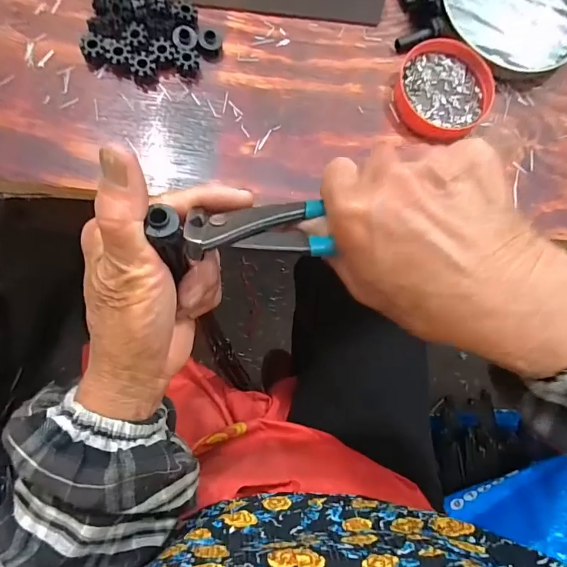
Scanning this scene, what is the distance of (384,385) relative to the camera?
44.1cm

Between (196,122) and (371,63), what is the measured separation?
0.522 ft

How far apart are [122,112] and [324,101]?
0.531 ft

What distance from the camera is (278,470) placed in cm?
34.6

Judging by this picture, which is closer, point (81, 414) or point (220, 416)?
point (81, 414)

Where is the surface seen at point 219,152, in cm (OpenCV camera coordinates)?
(-5.0, -9.9, 34.5)

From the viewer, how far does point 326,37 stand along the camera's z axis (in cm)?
38.5

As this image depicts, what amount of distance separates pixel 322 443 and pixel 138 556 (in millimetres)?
210

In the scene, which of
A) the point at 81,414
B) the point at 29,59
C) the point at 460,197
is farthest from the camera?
the point at 29,59

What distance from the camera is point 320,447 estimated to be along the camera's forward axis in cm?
40.1

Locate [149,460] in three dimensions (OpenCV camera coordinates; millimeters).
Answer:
(-76, 101, 224)

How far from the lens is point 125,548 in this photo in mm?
249

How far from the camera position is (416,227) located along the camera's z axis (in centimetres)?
17.6

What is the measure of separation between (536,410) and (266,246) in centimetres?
15.4

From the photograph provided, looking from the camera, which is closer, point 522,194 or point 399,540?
point 399,540

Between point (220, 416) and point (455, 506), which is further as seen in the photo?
point (455, 506)

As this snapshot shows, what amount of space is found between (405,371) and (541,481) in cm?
55.5

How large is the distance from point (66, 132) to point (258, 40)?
0.172 metres

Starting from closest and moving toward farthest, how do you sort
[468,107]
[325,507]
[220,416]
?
[325,507], [468,107], [220,416]

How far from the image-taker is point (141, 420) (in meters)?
0.237

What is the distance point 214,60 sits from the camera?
1.197 ft

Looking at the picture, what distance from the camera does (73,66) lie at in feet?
1.146

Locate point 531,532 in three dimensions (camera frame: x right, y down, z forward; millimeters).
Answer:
(454, 456, 695)
